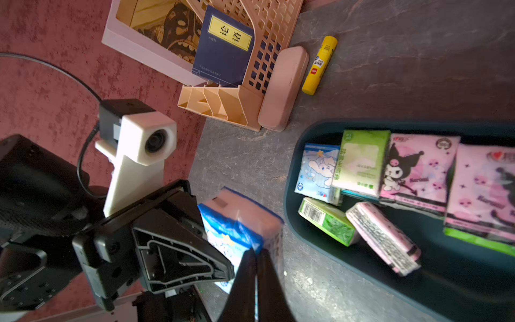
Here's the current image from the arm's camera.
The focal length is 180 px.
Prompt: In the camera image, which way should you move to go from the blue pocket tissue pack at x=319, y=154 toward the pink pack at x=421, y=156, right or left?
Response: Right.

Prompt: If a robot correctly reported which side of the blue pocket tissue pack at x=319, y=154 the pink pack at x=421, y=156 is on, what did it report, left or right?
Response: Right.

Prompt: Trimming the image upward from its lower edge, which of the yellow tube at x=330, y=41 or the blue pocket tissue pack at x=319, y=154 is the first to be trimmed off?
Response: The blue pocket tissue pack.

